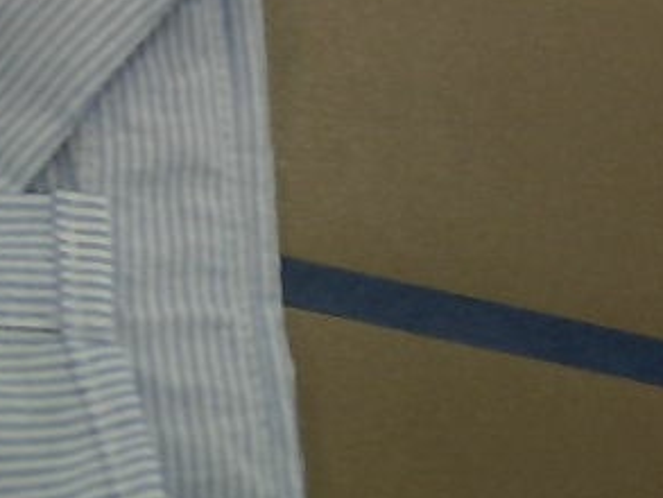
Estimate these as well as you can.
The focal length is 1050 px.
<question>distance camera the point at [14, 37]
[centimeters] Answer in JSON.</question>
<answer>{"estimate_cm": 18.9}</answer>
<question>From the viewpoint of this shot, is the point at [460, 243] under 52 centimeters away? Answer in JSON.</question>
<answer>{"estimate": true}</answer>
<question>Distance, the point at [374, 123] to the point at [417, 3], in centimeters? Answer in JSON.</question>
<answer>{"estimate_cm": 3.4}</answer>
